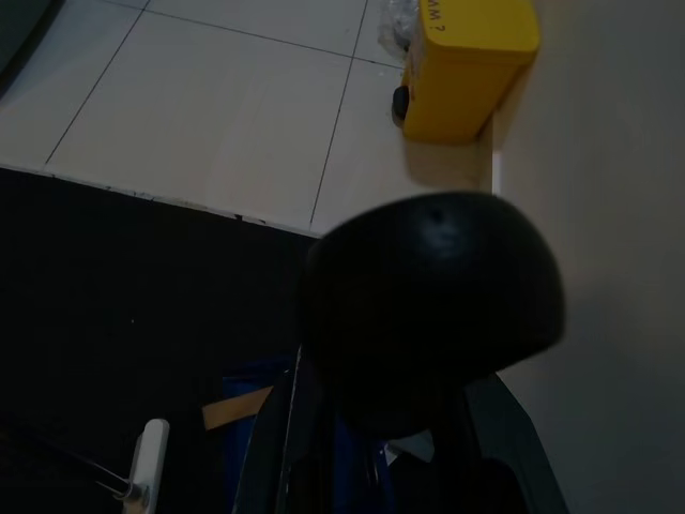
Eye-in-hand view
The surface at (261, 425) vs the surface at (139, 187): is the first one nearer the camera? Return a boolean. true
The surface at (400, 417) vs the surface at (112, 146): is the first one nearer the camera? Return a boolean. true
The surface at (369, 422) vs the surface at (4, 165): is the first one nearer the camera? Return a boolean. true
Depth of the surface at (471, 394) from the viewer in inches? ~3.0 inches
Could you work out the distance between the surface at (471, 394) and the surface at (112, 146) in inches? ~37.9 inches
